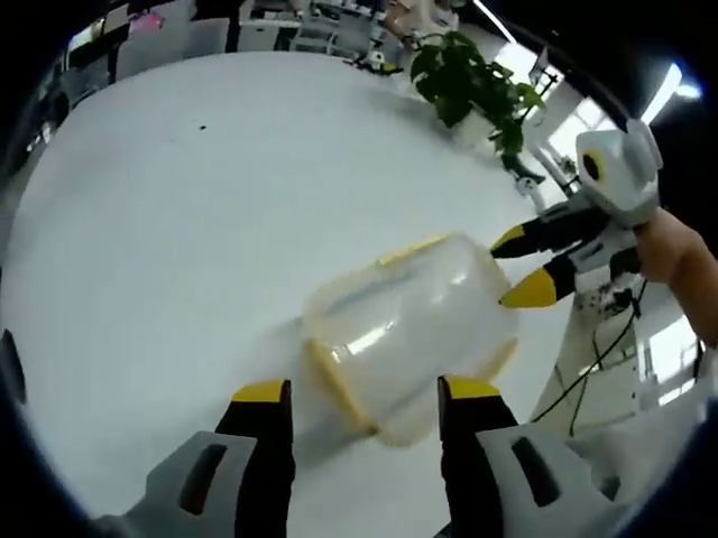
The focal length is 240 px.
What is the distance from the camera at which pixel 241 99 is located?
318mm

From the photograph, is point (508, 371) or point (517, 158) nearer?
point (508, 371)

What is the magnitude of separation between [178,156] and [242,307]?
23.3cm

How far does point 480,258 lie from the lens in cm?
21.0

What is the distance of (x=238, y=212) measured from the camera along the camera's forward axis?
213 mm

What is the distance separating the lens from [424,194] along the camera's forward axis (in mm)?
344

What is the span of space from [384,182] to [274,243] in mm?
184

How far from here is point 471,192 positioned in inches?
16.53

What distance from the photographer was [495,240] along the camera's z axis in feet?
1.21

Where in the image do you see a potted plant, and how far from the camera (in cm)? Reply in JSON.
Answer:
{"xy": [471, 79], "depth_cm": 35.3}

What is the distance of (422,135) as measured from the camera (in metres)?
0.47

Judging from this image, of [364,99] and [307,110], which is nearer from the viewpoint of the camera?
[307,110]

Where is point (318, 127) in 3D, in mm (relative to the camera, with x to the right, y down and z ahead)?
(-78, -234, 336)

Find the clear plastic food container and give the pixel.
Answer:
[410, 325]

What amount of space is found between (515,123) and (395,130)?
320 mm

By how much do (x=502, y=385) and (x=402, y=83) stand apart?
0.95 meters

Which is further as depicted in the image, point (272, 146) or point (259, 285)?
point (272, 146)

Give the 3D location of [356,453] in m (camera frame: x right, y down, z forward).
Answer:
(-0.008, 0.149, 0.151)

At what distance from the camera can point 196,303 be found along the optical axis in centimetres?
16.0

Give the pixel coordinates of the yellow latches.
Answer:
(413, 249)
